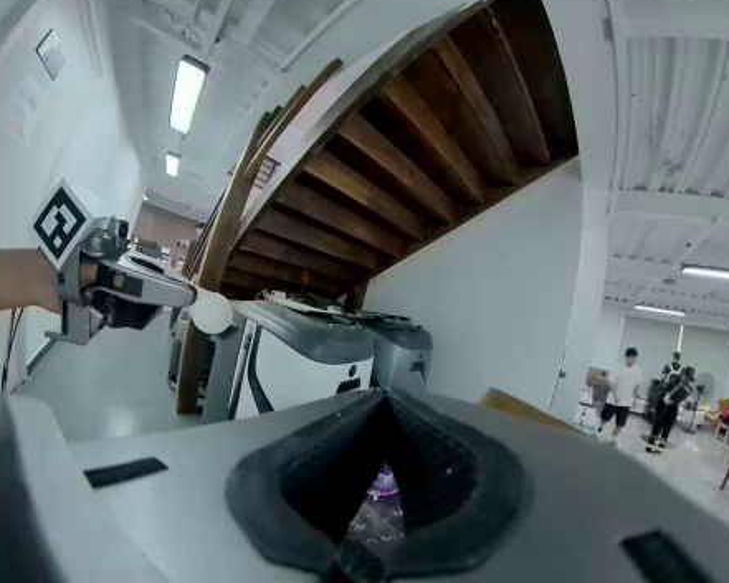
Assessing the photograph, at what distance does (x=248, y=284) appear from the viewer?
6.956 feet

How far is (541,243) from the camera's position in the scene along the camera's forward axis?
1.412 m

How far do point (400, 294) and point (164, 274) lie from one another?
76.99 inches

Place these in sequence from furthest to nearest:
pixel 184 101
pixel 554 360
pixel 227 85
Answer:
pixel 227 85, pixel 184 101, pixel 554 360

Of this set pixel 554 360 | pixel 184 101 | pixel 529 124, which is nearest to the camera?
pixel 529 124

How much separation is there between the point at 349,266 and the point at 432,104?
1597 millimetres

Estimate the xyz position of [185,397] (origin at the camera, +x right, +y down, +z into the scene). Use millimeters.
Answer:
(-1379, 834, 1677)

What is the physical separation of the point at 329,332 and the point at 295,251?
1219mm

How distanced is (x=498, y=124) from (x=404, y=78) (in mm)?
644

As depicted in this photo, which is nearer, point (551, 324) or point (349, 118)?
point (349, 118)

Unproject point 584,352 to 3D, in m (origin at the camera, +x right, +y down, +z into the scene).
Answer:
(1.759, 0.542, 1.581)

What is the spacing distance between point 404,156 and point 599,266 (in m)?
1.859

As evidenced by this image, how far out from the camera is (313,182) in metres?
1.396

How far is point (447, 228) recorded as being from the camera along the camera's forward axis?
6.161 feet

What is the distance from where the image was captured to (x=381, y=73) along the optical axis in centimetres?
79.8

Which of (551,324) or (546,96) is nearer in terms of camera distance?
(546,96)

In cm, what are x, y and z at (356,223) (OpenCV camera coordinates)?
(-6.3, -49.0, 176.4)

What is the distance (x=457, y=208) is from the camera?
179.5 cm

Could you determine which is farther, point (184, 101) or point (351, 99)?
point (184, 101)

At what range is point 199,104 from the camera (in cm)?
194.4

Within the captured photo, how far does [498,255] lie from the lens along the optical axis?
1598mm

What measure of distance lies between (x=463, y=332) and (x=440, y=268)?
53.3 cm

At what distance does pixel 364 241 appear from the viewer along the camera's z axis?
189.1cm
